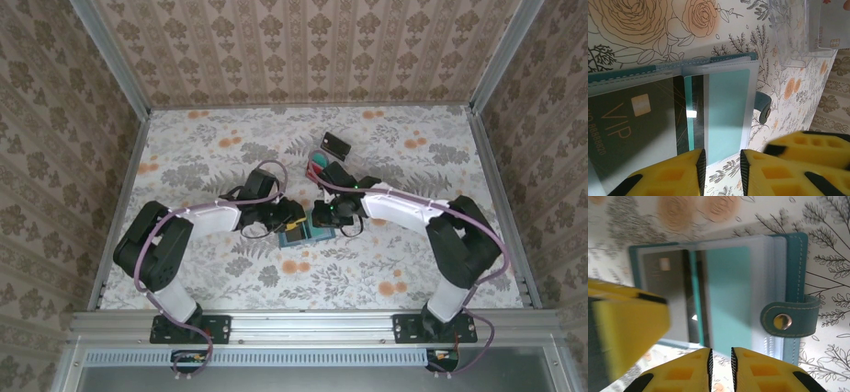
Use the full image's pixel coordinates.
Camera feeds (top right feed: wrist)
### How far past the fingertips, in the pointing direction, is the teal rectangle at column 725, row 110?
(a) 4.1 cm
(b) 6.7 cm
(a)

